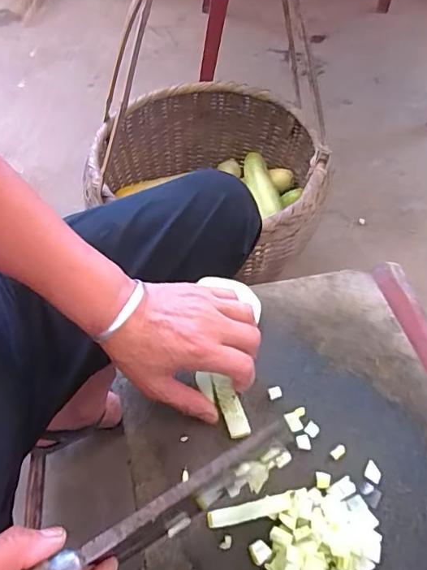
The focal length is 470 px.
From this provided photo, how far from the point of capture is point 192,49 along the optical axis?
1411 mm

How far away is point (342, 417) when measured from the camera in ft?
1.438

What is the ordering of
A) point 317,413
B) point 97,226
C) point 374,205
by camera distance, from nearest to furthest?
point 317,413 → point 97,226 → point 374,205

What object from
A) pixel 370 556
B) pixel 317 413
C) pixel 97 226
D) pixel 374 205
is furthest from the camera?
pixel 374 205

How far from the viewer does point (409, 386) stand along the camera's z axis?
46.5cm

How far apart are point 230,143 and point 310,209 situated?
1.126 feet

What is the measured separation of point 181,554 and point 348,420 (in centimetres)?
17.3

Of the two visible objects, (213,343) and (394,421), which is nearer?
(213,343)

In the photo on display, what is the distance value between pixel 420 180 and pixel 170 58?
0.827m

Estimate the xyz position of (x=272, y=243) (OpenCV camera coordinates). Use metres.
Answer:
(0.079, -0.066, 0.680)

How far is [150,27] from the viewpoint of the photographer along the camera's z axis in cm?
142.7

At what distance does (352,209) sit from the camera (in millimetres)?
1082

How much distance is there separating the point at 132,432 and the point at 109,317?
0.107m

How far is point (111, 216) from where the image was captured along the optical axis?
19.11 inches

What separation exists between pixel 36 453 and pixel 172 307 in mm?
449

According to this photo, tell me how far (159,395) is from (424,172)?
1004 mm

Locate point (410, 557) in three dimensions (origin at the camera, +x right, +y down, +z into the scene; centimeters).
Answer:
(13.8, 19.1, 39.3)

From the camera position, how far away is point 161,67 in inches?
56.37

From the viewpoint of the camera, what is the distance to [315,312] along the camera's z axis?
0.491m

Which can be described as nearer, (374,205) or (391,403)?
(391,403)

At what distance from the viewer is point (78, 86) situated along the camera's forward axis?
1.306 metres

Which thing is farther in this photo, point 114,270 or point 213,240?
point 213,240

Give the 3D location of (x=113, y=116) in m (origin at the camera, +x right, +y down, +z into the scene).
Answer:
(-0.172, -0.290, 0.751)
